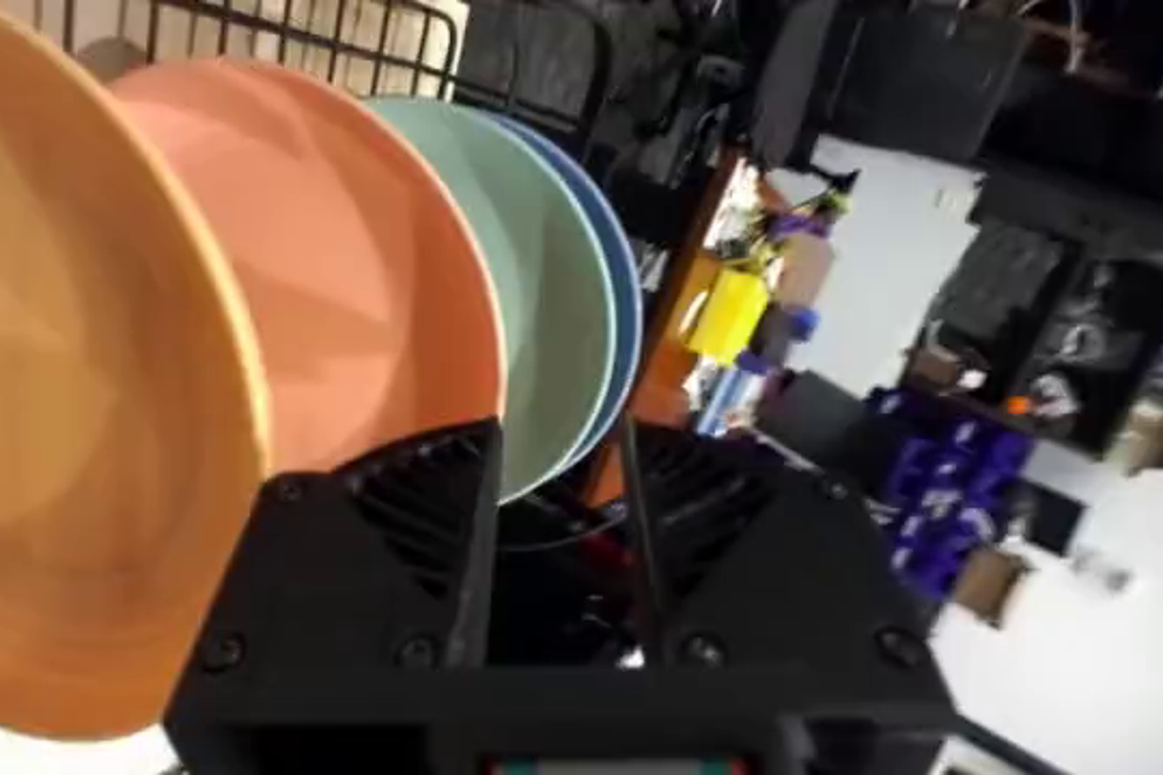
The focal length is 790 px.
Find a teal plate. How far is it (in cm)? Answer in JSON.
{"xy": [526, 214], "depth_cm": 32.2}
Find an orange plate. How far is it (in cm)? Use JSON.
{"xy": [324, 203], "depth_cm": 24.7}
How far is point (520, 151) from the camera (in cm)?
30.5
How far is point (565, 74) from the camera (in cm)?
305.7
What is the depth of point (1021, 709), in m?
4.429
